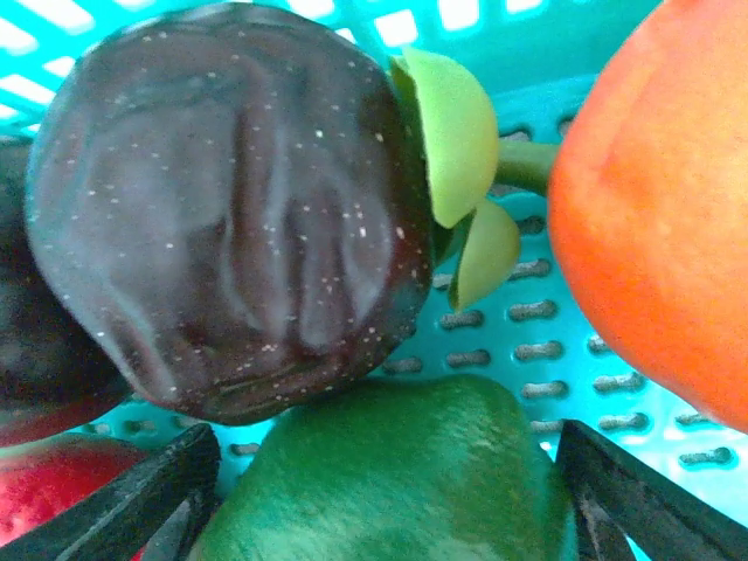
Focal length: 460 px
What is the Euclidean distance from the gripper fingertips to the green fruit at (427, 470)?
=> 30 millimeters
